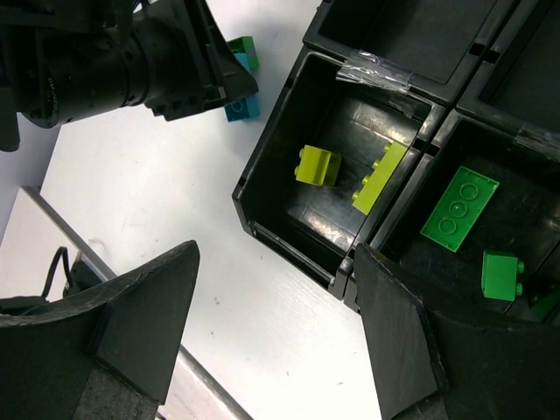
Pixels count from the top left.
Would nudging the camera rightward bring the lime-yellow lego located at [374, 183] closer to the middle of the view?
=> yes
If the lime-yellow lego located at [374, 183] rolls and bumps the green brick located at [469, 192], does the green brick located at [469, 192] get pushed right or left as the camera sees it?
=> right
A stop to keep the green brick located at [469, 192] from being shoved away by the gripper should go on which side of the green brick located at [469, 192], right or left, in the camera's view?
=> right
